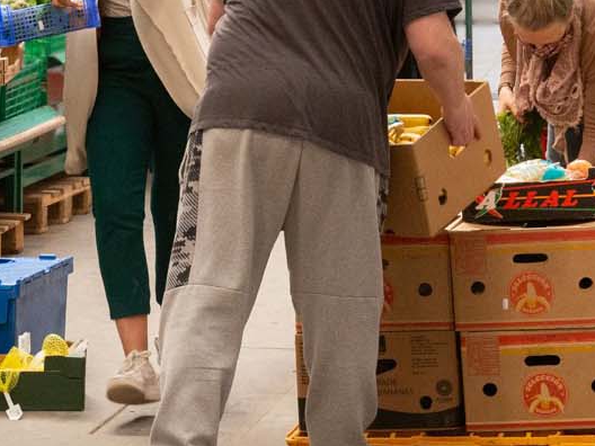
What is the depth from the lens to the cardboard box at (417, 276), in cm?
552.3
